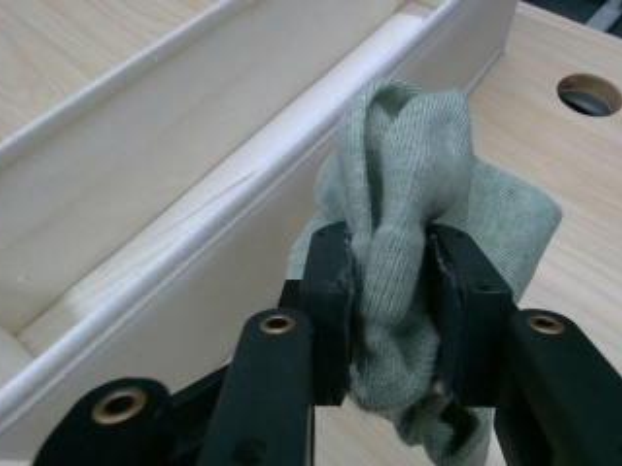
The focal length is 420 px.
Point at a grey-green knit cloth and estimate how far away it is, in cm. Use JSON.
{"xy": [405, 179], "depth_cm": 9.2}
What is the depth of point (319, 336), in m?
0.078
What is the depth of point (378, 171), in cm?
10.5
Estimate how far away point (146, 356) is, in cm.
16.1
